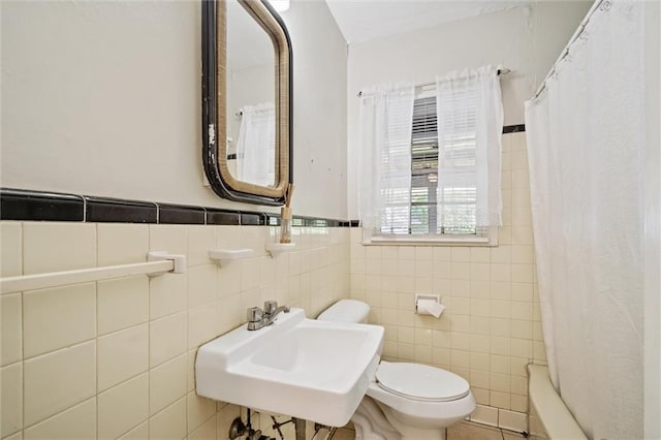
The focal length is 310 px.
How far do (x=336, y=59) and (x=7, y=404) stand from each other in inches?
84.6

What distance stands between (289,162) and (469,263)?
4.36ft

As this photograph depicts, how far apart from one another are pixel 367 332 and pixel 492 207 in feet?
3.99

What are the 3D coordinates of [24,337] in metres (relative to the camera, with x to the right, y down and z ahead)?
(-0.50, 0.19, 0.50)

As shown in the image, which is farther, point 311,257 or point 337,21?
point 337,21

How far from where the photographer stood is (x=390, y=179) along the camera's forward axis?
81.3 inches

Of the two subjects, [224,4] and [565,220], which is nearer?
[224,4]

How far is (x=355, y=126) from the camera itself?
221cm

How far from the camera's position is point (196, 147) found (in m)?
0.88

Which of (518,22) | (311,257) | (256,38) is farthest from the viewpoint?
(518,22)

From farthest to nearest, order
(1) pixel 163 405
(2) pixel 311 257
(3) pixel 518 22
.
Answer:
(3) pixel 518 22
(2) pixel 311 257
(1) pixel 163 405

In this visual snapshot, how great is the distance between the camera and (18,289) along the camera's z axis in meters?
0.44

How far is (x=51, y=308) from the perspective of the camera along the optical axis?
1.77 ft

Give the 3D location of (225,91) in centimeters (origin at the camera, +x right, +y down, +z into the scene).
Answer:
(-33, -40, 95)

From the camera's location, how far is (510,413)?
1852 mm

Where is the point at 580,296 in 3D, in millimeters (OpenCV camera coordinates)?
(943, 290, 1158)

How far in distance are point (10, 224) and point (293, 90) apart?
1.22 m

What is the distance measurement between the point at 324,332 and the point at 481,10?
213 cm

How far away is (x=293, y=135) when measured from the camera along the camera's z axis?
1.47m

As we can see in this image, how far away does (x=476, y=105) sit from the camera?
1.89m

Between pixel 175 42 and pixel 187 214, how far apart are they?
456 mm

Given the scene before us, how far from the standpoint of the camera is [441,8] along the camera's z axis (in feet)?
6.28

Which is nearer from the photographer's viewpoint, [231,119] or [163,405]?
[163,405]
